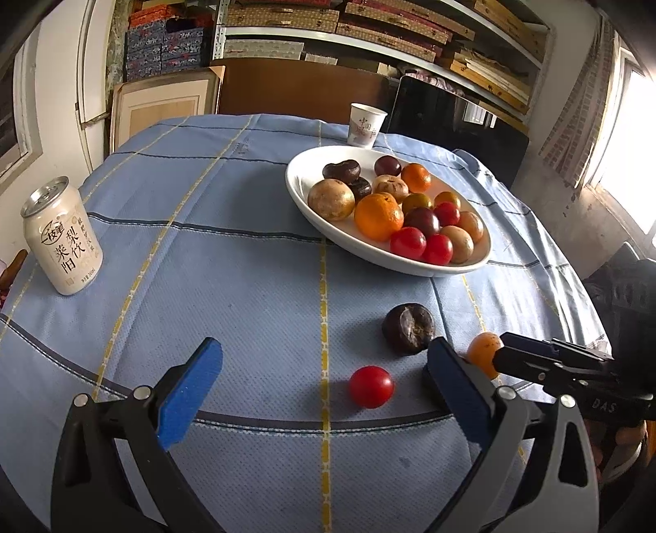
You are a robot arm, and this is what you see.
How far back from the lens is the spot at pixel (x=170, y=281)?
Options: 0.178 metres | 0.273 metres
0.178 metres
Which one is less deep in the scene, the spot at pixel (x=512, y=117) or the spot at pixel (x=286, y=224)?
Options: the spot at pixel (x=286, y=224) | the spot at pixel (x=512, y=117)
the spot at pixel (x=286, y=224)
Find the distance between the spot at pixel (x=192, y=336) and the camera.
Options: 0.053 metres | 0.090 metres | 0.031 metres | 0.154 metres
0.154 metres
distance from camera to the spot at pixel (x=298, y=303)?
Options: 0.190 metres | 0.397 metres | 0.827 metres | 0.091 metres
0.190 metres
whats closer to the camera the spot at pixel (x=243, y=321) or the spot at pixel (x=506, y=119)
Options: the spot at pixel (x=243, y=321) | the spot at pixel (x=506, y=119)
the spot at pixel (x=243, y=321)
